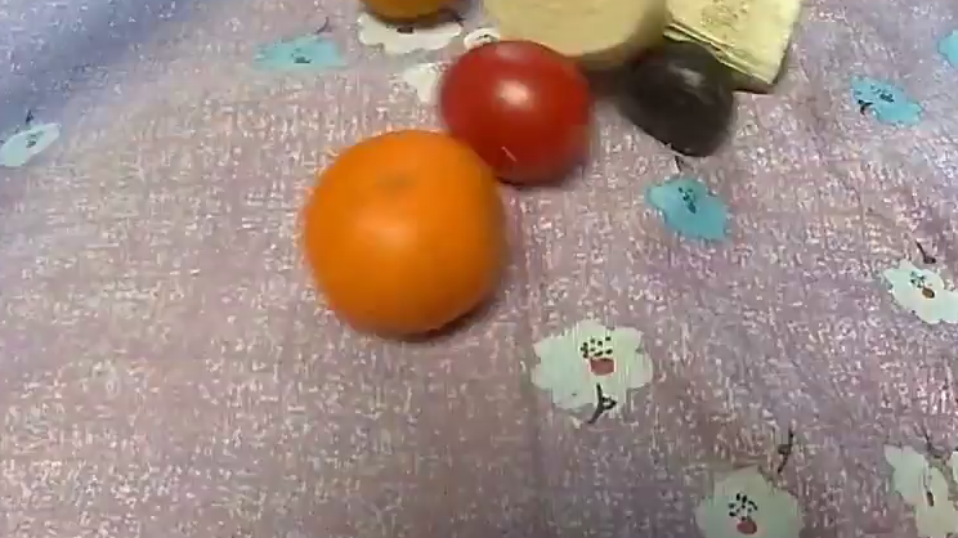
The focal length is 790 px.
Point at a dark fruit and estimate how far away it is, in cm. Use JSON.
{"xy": [677, 88], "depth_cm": 15.8}
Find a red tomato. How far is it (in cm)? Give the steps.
Location: (513, 99)
Opposite edges: (463, 54), (581, 161)
Size in pixels = sqrt((581 - 463)^2 + (161 - 54)^2) = 159 px
Physical size ≈ 3.2 cm
Distance from the camera = focal length * physical size / size in pixels = 790 * 3.2 / 159 = 15.9 cm
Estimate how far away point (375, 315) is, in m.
0.13
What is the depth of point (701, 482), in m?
0.12
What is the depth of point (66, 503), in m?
0.12
